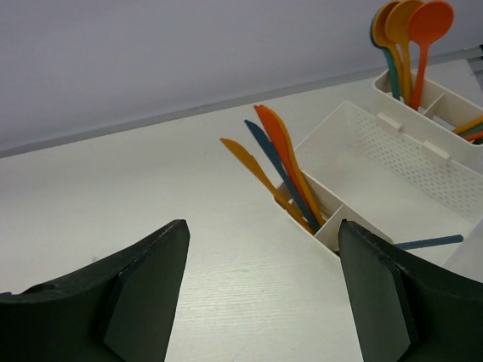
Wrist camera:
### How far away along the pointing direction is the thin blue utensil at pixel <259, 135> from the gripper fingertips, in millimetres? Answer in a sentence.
Projected onto the approach axis, the distance from the fingertips to the thin blue utensil at pixel <259, 135> comes to 153 millimeters.

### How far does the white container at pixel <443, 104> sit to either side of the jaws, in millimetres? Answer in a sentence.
The lateral shift required before the jaws line up with the white container at pixel <443, 104> is 194 millimeters right.

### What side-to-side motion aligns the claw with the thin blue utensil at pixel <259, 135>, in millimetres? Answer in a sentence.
For the fingers to line up with the thin blue utensil at pixel <259, 135>, the hand should shift 3 millimeters left.

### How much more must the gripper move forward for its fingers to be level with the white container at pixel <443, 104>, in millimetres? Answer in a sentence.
Looking down the gripper's axis, the fingertips are behind the white container at pixel <443, 104> by 215 millimeters.

